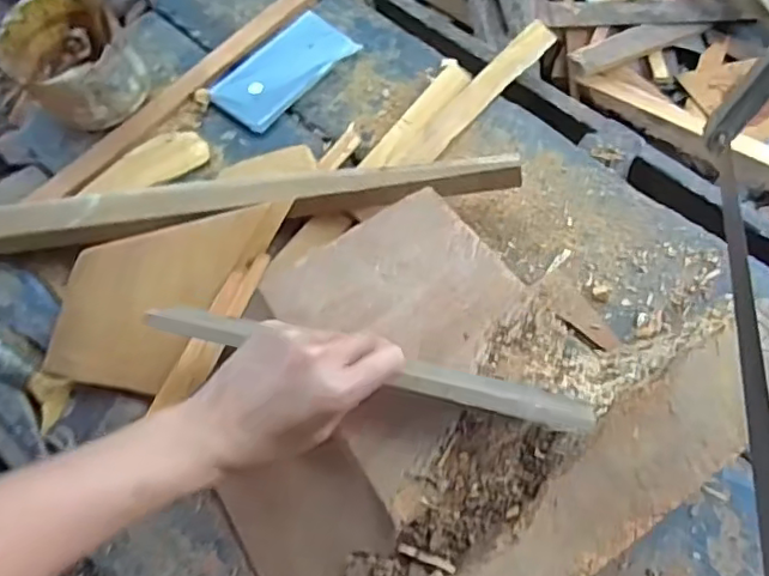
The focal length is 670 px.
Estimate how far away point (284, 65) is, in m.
0.810
